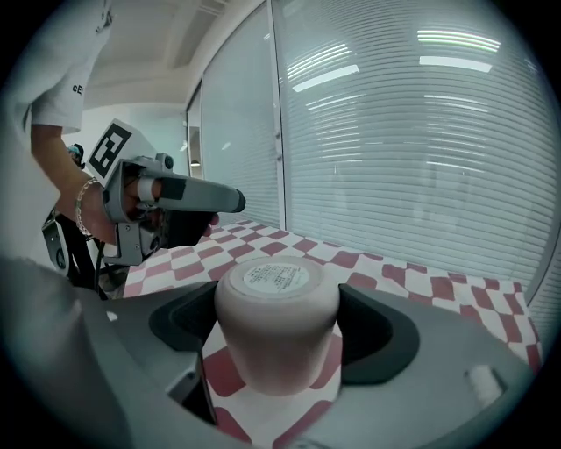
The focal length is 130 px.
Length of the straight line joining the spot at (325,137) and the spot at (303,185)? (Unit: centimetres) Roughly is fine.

20

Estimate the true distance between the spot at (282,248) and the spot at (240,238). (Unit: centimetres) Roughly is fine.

21

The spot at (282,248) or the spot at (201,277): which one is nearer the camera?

spot at (201,277)

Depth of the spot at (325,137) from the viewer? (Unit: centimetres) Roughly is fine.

40

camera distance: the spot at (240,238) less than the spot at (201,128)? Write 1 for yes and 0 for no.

1

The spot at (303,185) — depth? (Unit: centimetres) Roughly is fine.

52

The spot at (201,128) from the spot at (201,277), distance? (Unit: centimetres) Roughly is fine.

161

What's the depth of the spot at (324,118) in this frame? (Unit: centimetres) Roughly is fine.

38

